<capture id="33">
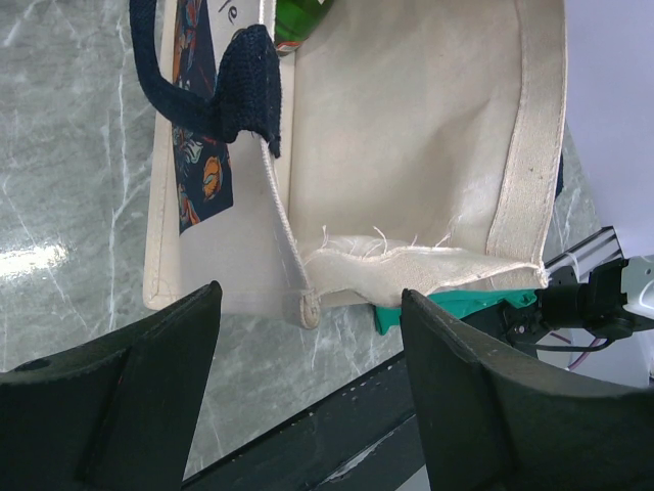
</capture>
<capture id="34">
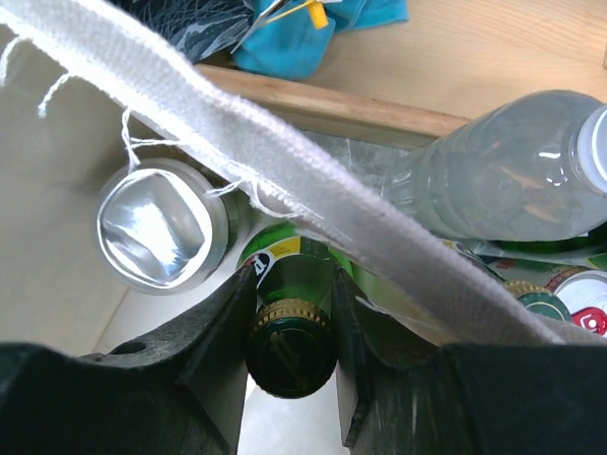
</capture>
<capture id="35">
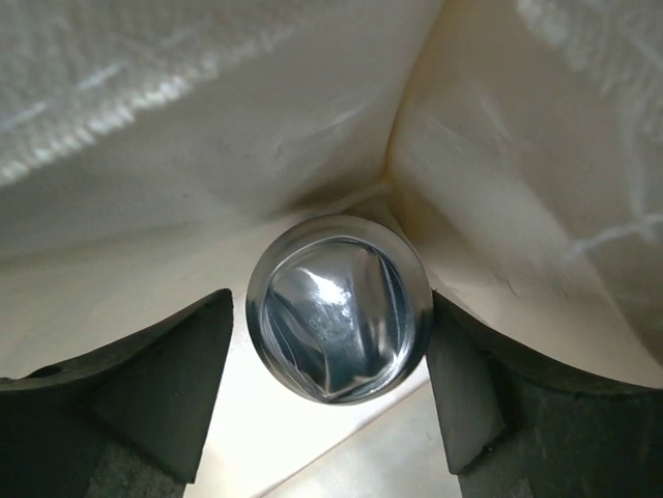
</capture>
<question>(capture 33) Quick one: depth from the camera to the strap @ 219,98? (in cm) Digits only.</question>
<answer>12.9</answer>
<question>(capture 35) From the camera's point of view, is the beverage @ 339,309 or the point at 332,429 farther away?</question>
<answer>point at 332,429</answer>
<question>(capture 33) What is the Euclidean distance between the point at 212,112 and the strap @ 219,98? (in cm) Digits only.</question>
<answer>0.6</answer>
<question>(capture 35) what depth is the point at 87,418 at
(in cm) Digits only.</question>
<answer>6.5</answer>
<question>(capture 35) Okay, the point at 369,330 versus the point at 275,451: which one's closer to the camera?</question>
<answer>point at 369,330</answer>
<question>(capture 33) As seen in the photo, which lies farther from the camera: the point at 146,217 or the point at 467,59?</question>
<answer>point at 146,217</answer>
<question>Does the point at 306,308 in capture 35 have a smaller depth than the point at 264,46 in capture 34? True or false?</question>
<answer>True</answer>
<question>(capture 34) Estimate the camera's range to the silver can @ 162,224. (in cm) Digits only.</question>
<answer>15.8</answer>
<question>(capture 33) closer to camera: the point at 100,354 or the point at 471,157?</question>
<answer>point at 100,354</answer>
